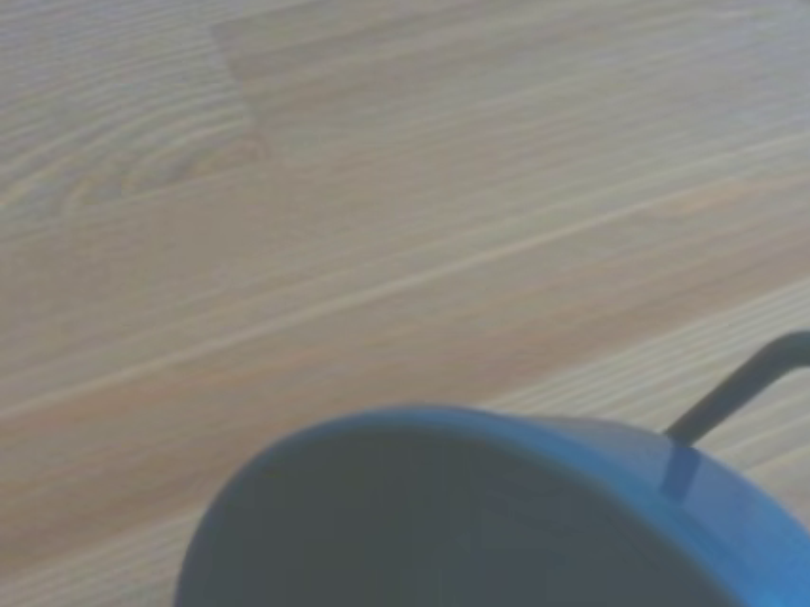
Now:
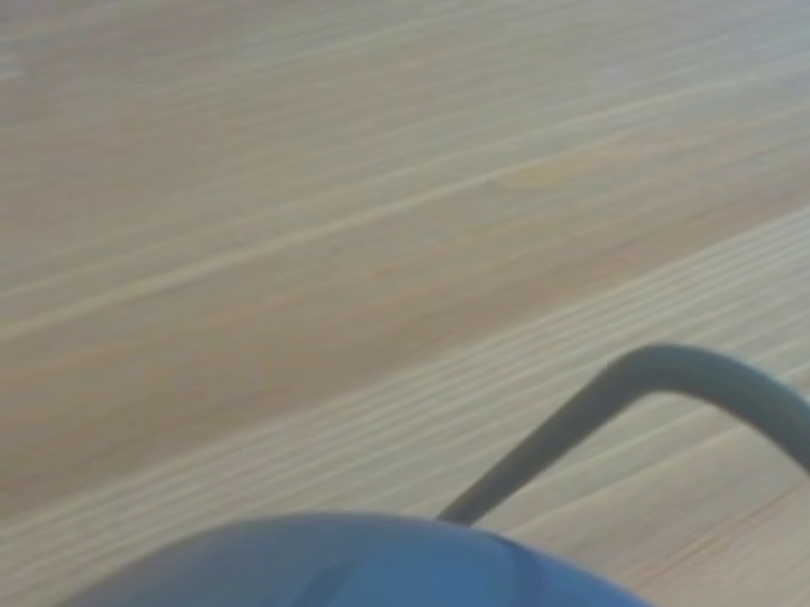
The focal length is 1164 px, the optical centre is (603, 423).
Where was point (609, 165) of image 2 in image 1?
[741, 197]
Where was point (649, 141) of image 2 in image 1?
[777, 175]
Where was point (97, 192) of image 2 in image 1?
[316, 219]
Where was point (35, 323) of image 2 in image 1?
[267, 326]
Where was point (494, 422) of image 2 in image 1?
[639, 416]
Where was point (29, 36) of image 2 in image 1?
[259, 89]
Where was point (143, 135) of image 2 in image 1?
[351, 172]
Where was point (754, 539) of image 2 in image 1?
out of view
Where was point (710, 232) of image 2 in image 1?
out of view
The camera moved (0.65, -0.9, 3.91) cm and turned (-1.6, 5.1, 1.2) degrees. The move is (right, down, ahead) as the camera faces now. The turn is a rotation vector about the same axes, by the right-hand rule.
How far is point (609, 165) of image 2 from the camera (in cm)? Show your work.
Match in image 1: (741, 197)
Lens distortion: small
Without the rotation = (741, 197) rotated by (1.6, -5.1, -1.2) degrees = (632, 163)
Disparity in x = 632 − 609 = 23 px
Pixels from centre = 632 − 603 = 29 px
Depth = (focal length × move right − pixels from centre × move ahead) / disparity = (1164 × 0.65 − 29 × 3.91) / 23 = (756.6 − 113.39) / 23 = 643.21 / 23 = 28.0 cm
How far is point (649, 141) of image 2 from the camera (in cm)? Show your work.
Match in image 1: (777, 175)
Lens distortion: small
Without the rotation = (777, 175) rotated by (1.6, -5.1, -1.2) degrees = (667, 141)
Disparity in x = 667 − 649 = 18 px
Pixels from centre = 667 − 603 = 64 px
Depth = (focal length × move right − pixels from centre × move ahead) / disparity = (1164 × 0.65 − 64 × 3.91) / 18 = (756.6 − 250.24) / 18 = 506.36 / 18 = 28.1 cm
